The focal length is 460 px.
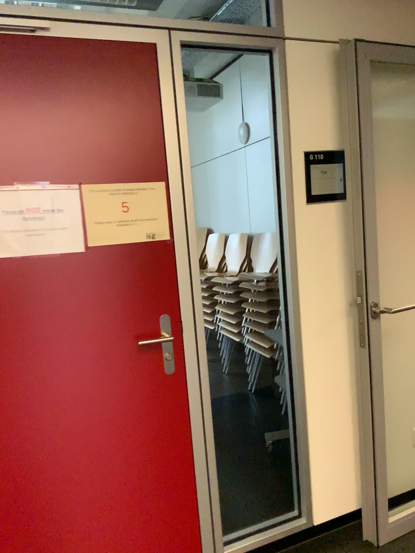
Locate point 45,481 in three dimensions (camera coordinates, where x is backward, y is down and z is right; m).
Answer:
(-1.57, 0.73, -0.55)

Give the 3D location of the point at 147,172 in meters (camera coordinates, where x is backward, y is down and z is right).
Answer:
(-1.64, -0.35, -0.21)

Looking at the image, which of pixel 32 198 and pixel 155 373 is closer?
pixel 32 198

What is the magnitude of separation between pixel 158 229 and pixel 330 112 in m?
0.87

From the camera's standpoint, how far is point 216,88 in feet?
13.0

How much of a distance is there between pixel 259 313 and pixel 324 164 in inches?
70.7

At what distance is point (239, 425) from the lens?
3242 millimetres

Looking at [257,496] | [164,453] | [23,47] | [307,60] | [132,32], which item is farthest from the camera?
[257,496]

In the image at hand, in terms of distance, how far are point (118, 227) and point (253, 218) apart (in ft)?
8.56

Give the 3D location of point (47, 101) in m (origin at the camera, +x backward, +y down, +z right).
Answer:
(-1.49, -0.55, -0.52)

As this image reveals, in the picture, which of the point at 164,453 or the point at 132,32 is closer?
the point at 132,32

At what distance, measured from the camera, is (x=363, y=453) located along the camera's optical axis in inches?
79.2

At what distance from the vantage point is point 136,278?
165cm

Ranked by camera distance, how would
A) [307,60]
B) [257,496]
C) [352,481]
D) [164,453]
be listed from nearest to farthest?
[164,453] < [307,60] < [352,481] < [257,496]

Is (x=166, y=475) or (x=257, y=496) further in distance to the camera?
(x=257, y=496)

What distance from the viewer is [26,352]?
1519 mm

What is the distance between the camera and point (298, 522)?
2062 mm

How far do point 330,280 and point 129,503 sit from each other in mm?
1194

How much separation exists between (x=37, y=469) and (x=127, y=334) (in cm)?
54

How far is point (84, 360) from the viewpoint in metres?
1.60

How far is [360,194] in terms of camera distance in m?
1.80

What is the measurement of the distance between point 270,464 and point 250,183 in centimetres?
236

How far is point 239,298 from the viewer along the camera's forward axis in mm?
3678
